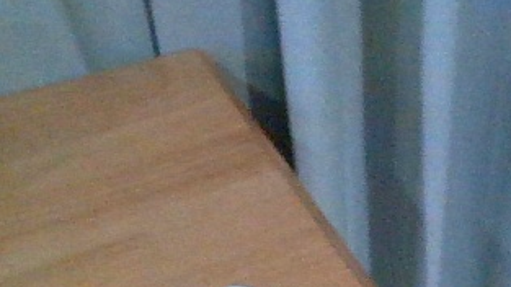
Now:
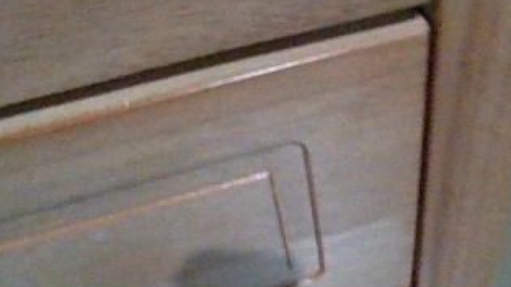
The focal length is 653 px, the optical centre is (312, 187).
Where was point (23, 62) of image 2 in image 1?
out of view
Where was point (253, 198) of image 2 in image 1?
out of view
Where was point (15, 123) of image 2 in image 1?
out of view
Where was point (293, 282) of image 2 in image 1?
out of view
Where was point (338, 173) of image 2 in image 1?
out of view
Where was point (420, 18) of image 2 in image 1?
out of view
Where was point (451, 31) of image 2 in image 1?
out of view
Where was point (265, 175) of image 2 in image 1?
out of view
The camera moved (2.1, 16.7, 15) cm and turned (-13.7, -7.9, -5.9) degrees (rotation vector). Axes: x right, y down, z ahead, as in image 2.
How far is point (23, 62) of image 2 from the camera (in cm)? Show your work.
In image 1: out of view, so can't triangulate
Depth ≈ 15.2 cm
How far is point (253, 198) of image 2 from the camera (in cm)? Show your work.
In image 1: out of view, so can't triangulate
Depth ≈ 21.2 cm
